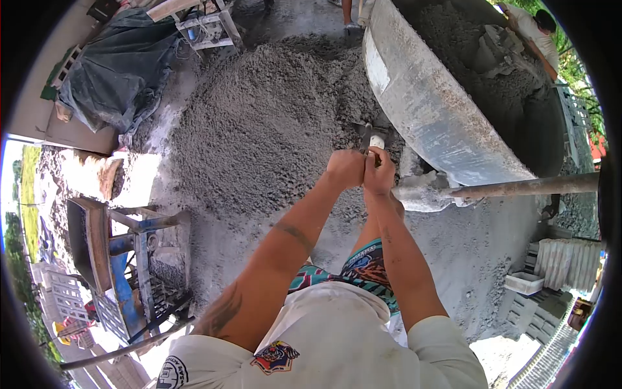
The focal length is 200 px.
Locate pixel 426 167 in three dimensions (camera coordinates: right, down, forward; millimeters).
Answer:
(664, -193, 979)

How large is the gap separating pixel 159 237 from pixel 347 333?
206.6 centimetres

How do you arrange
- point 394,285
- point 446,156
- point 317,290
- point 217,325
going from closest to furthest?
point 217,325 < point 394,285 < point 317,290 < point 446,156

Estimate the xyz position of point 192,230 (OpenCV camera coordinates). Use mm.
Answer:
(-1018, 251, 1545)

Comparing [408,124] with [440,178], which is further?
[440,178]

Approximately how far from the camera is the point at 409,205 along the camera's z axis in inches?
43.06

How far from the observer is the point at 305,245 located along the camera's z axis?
0.36 meters

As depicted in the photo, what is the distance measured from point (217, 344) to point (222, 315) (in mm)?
45

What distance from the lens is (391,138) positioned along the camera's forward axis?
112.2cm

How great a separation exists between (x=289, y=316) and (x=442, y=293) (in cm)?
173.7

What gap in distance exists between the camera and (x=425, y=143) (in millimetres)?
775

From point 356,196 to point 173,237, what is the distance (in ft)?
5.46

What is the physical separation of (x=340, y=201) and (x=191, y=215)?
125.2 cm

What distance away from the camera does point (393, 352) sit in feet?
0.70

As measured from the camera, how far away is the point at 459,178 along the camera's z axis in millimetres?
816

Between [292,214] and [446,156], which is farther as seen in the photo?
[446,156]

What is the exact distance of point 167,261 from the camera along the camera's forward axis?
5.198 feet

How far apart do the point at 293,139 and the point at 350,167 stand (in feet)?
2.87

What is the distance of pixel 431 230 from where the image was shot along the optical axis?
150.0 centimetres

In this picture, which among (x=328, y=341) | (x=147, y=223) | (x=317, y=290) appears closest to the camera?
(x=328, y=341)

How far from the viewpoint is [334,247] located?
1490mm

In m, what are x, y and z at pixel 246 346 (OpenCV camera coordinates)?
(-0.082, 0.191, 0.204)

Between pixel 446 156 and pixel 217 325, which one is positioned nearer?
pixel 217 325
